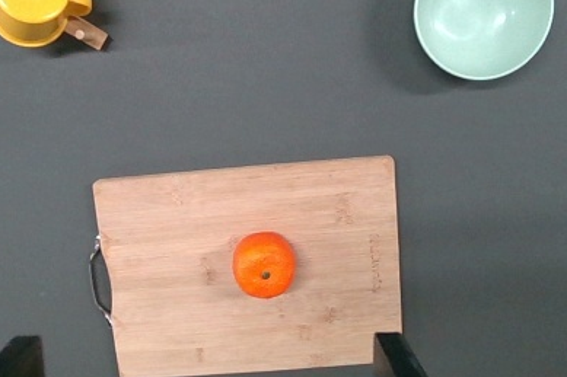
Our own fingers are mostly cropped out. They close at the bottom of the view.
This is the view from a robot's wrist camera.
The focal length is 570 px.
Compared with the jaws, the orange is off to the right.
The remaining forward travel before the fingers are even with the orange is 40.5 centimeters.
